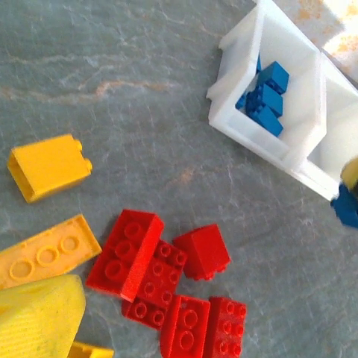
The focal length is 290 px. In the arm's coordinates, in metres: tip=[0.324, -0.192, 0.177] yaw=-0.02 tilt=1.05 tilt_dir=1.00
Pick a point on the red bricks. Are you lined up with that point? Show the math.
Red bricks: pixel (166, 276)
Spot straight below the gripper: (73, 293)
Gap right in the image ≈ 0.062 m
Gap up in the image ≈ 0.014 m
Image right, in the arm's axes = (cos(yaw), sin(yaw)) = (cos(-0.02), sin(-0.02)) = (1.000, -0.020)
Image up, in the arm's axes = (-sin(yaw), cos(yaw)) = (0.020, 1.000)
Move = gap right × image right + gap up × image up = 0.062 × (1.000, -0.020) + 0.014 × (0.020, 1.000) = (0.062, 0.013) m
Goal = tip + move = (0.324, -0.192) + (0.062, 0.013) = (0.386, -0.179) m
Length of the move = √(0.062² + 0.013²) = 0.063 m
Lined up (within 0.02 m)? 0.063 ≥ 0.02, so no
